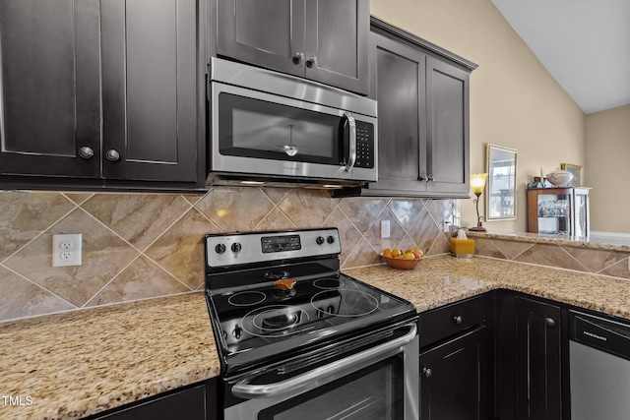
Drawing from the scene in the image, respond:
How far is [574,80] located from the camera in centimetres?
396

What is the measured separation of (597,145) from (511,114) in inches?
105

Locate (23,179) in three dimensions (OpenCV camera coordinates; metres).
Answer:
(-0.78, -0.08, 0.80)

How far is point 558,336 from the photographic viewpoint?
4.30ft

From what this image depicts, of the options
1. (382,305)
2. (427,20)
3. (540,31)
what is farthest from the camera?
(540,31)

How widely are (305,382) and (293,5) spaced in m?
1.38

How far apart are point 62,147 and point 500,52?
372 centimetres

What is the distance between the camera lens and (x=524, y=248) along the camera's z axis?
2.01 meters

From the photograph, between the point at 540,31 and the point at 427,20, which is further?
the point at 540,31

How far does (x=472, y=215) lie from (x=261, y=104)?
226cm

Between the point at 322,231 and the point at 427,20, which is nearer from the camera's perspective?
the point at 322,231

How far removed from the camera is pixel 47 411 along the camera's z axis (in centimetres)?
60

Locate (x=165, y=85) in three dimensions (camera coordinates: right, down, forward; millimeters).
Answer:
(-489, -410, 975)

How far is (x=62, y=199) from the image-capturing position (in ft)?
3.68

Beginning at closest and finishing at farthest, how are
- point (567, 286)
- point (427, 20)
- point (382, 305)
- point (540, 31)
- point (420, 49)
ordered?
point (382, 305) < point (567, 286) < point (420, 49) < point (427, 20) < point (540, 31)

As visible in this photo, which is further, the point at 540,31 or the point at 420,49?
the point at 540,31

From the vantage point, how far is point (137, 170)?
0.93m

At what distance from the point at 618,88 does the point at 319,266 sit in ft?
17.0

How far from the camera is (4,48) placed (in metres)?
0.77

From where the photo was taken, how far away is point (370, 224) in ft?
6.35

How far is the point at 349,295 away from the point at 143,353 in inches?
32.1

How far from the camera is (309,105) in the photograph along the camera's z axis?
120 centimetres

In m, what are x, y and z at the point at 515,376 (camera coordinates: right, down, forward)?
(0.99, 0.82, 1.47)
